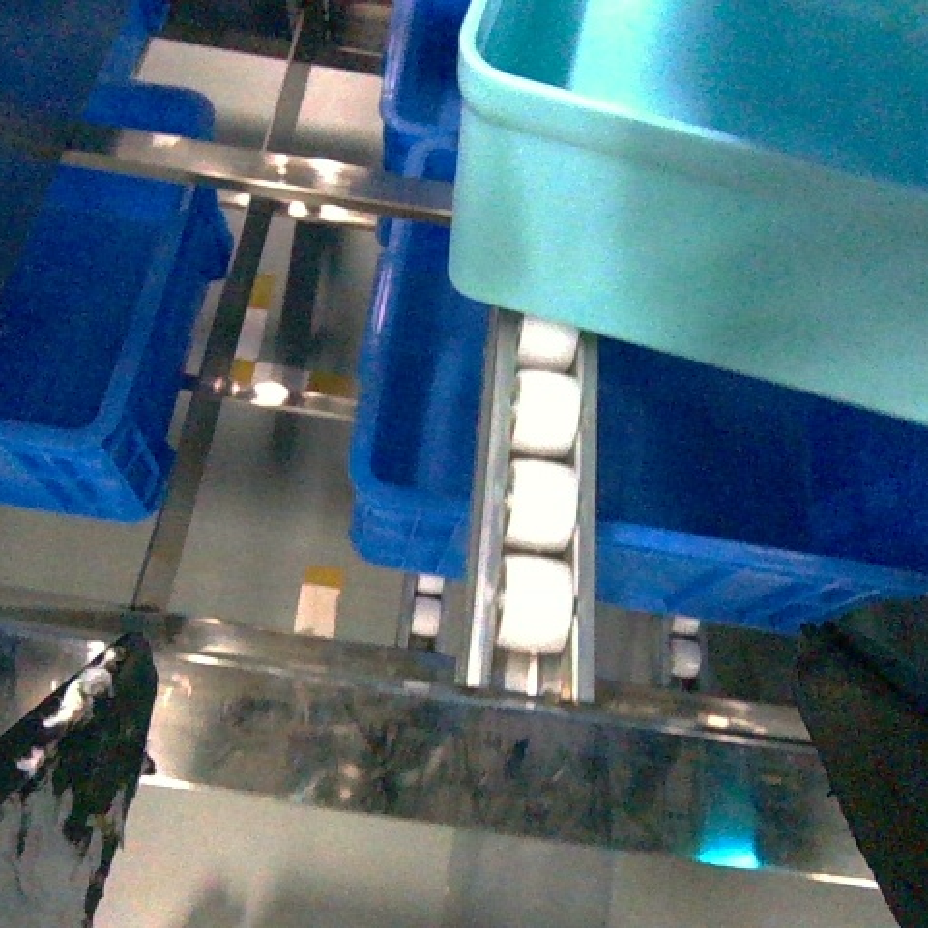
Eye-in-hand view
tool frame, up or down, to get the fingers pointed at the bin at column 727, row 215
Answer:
up
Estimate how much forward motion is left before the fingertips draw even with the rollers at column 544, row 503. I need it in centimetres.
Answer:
roughly 14.9 centimetres
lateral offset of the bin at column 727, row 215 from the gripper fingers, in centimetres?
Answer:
right: 7.9 centimetres
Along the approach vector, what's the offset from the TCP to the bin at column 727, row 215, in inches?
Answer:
roughly 5.8 inches
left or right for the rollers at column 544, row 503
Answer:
right
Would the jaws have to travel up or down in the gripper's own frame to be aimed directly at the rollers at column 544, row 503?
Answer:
down
